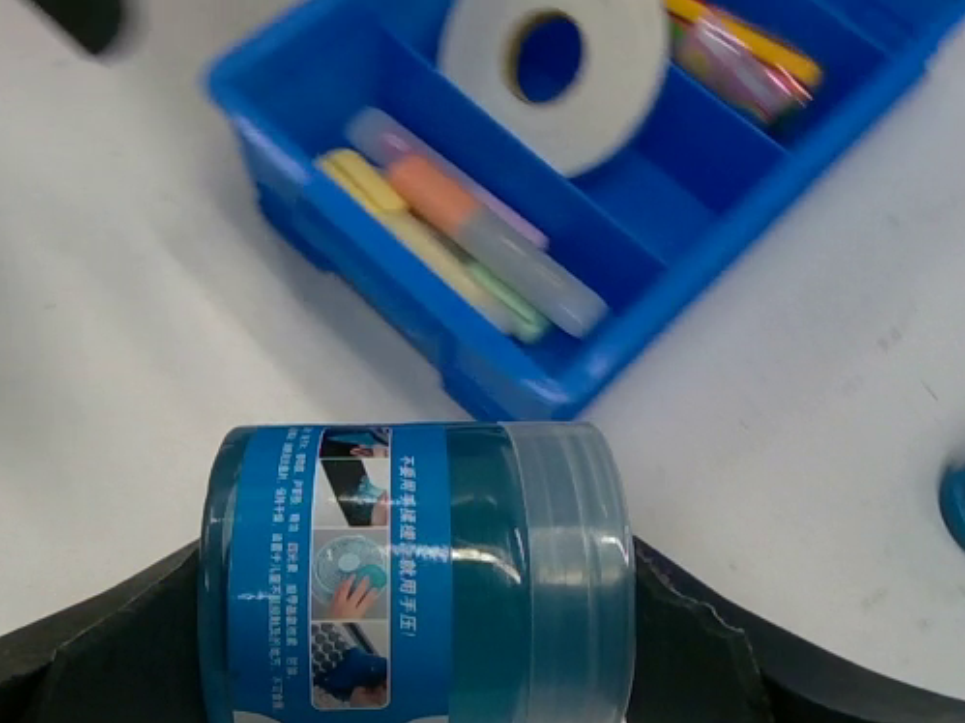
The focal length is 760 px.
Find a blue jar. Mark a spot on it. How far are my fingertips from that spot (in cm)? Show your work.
Where the fingertips would meet: at (426, 552), depth ≈ 14.9 cm
Blue jar: at (451, 615), depth ≈ 11.5 cm
Forward = object depth − fingertip depth = 11.5 − 14.9 = -3.4 cm
Right of the fingertips ≈ 0.5 cm
Down from the fingertips ≈ 0.6 cm
Distance = √(forward² + right² + down²) = √((-3.4)² + 0.5² + 0.6²) = 3.5 cm
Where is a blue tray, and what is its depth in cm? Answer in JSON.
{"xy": [644, 215], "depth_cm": 38.9}
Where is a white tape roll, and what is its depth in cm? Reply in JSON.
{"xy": [577, 128], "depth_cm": 35.9}
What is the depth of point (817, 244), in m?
0.398
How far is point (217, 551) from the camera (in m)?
0.116
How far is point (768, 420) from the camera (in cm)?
36.5
